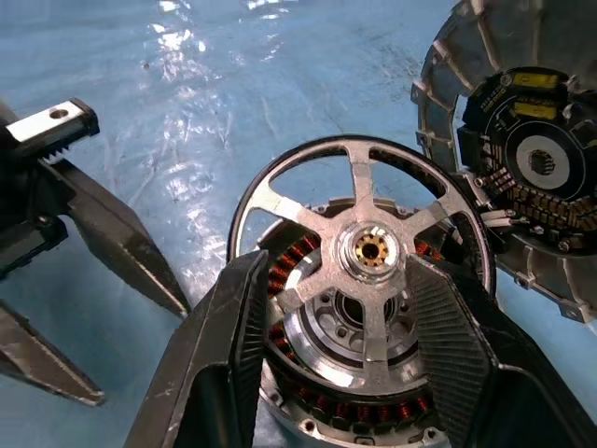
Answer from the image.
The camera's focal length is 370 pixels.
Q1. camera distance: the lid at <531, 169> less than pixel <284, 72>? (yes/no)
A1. yes

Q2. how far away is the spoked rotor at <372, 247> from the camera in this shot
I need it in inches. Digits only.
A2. 4.1

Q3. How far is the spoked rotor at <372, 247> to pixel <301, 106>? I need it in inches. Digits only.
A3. 7.2

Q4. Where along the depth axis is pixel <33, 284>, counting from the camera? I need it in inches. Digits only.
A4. 7.0

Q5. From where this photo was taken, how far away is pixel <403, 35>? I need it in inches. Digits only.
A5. 12.8

